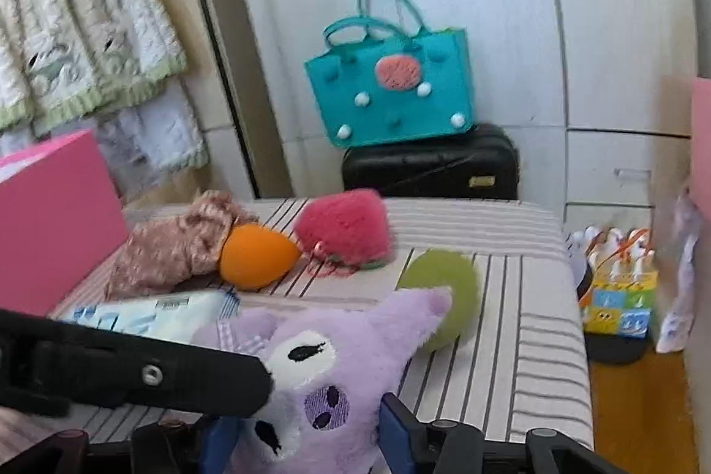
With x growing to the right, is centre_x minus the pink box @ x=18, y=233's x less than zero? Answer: no
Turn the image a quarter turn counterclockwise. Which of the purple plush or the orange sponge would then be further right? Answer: the purple plush
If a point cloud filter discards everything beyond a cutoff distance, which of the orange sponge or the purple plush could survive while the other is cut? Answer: the purple plush
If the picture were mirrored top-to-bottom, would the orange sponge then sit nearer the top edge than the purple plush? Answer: no
